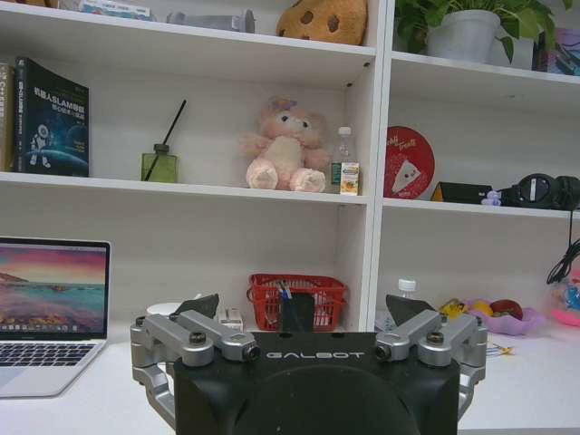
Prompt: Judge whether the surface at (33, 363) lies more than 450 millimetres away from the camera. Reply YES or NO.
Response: YES.

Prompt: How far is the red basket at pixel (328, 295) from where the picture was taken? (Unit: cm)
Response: I'd say 88.9 centimetres.

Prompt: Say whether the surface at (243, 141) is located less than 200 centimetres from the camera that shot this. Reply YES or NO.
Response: YES.

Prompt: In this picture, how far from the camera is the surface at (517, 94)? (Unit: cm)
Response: It's roughly 98.4 centimetres from the lens.

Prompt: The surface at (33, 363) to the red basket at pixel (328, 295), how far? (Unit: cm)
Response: It comes to 61.2 centimetres.

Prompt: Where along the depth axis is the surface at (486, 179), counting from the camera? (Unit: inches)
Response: I'd estimate 44.0 inches.

